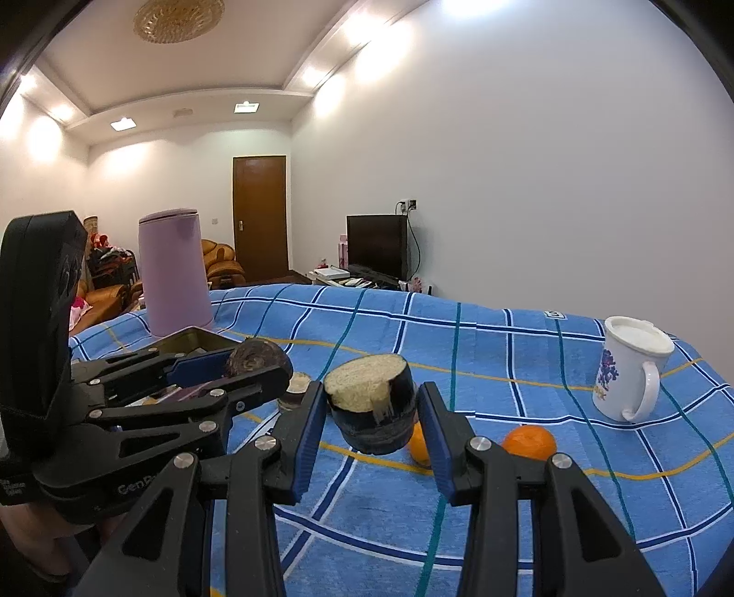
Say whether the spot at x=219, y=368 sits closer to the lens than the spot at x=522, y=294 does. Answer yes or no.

yes

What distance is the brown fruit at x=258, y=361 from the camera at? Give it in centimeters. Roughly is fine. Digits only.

16

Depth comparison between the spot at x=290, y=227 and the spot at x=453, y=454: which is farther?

spot at x=290, y=227

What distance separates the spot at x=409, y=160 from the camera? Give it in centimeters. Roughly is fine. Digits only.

176

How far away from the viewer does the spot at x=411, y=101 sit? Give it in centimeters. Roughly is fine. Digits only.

158

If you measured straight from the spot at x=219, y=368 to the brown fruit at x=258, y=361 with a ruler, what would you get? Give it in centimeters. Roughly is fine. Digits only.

3

